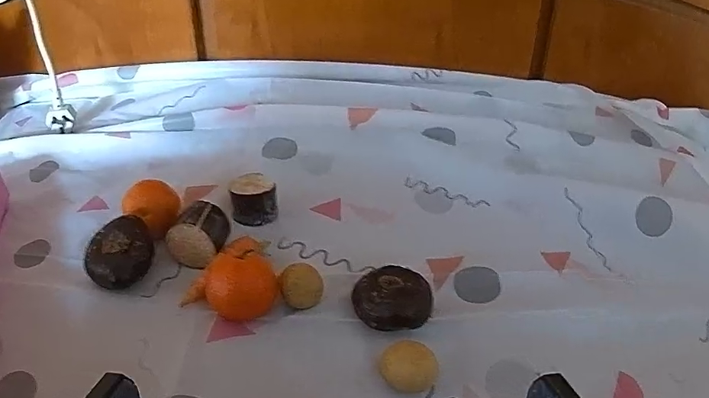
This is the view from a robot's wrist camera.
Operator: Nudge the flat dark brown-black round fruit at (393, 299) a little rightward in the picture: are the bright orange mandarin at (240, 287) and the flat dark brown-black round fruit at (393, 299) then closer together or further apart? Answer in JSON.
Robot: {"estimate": "further apart"}
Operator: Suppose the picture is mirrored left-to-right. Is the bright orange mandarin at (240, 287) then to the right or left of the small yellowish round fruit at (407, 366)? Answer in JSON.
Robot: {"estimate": "right"}
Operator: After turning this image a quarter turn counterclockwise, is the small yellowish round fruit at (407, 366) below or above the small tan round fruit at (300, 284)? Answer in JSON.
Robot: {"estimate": "above"}
